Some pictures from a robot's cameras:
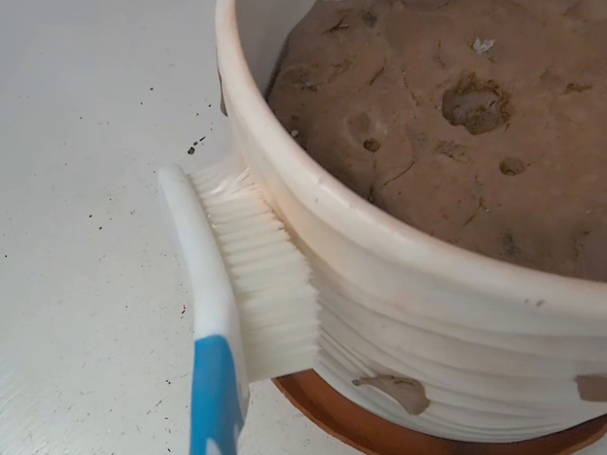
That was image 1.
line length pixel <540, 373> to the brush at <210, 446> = 8.0 cm
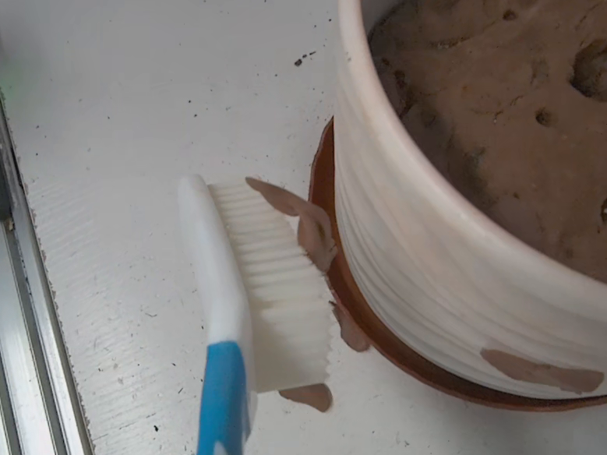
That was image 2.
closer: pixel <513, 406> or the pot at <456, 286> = the pot at <456, 286>
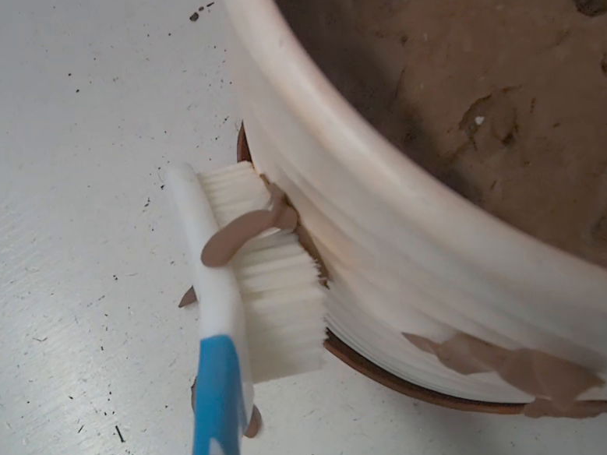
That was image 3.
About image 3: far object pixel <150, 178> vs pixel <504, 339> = pixel <150, 178>
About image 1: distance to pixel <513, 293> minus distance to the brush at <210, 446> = 2.5 cm
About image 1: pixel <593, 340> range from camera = 11.3 cm
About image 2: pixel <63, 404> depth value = 28.8 cm
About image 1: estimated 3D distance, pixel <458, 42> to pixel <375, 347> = 11.2 cm
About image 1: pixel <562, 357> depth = 12.2 cm
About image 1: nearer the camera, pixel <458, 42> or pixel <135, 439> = pixel <458, 42>
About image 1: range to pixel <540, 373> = 12.9 cm
